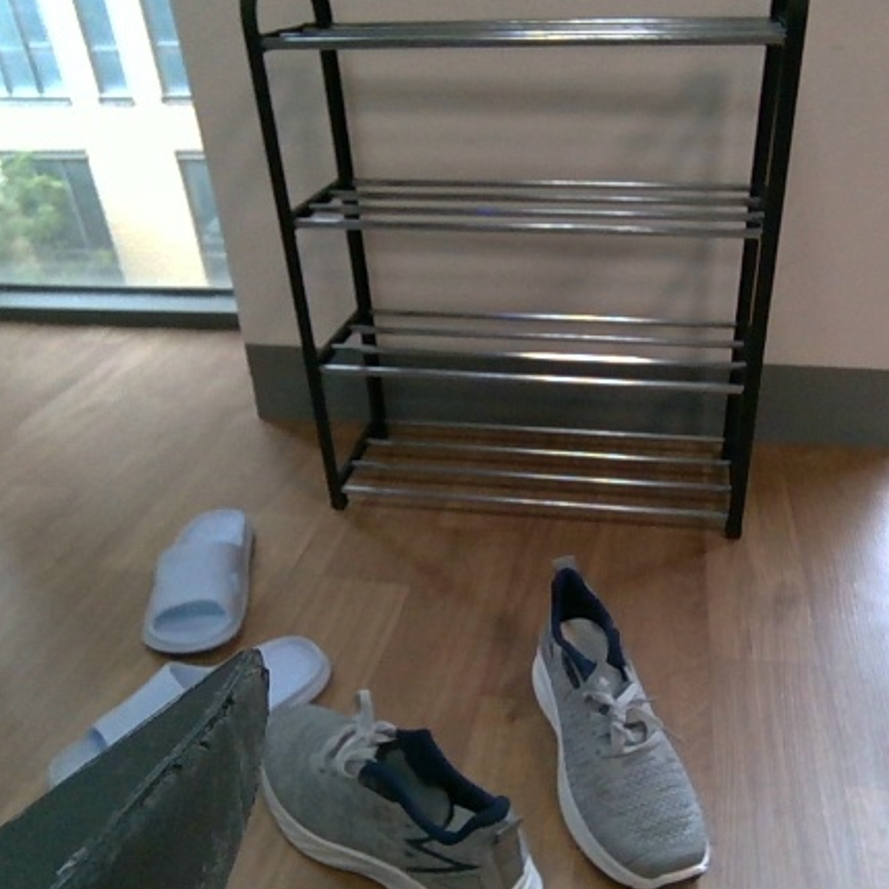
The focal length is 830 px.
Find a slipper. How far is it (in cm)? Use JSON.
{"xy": [199, 593], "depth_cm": 86.0}
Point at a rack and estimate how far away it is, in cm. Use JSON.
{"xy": [678, 469], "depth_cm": 112.0}
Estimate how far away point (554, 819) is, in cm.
66.5
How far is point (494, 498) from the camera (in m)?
1.009
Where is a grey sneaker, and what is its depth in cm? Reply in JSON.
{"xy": [633, 815], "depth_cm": 61.8}
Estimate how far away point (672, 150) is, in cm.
95.4
